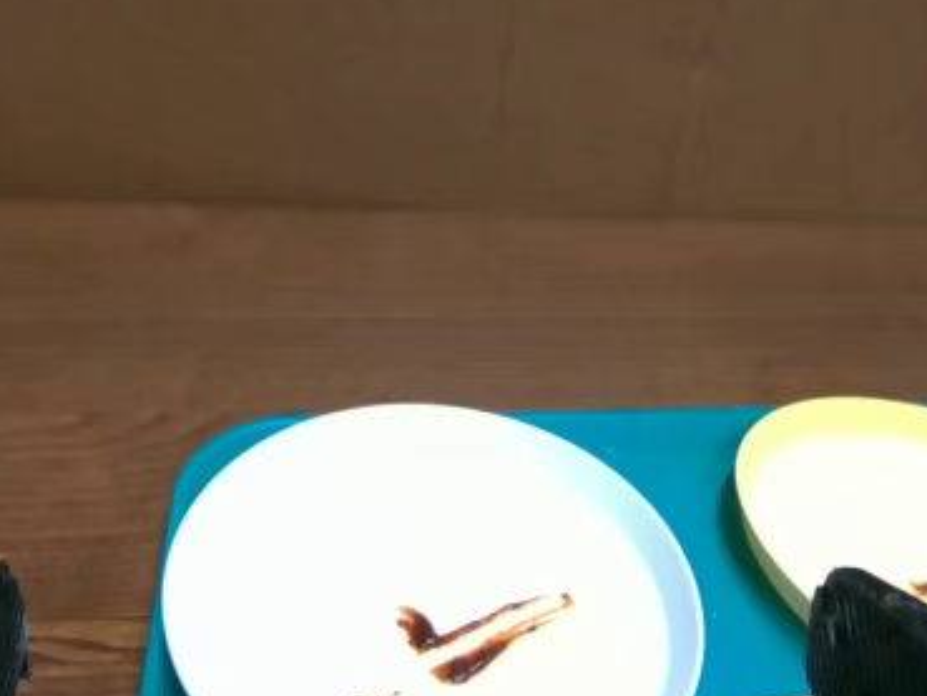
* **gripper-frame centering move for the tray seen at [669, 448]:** 11.9 cm to the right and 15.4 cm down.
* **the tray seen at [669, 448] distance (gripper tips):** 31.6 cm.
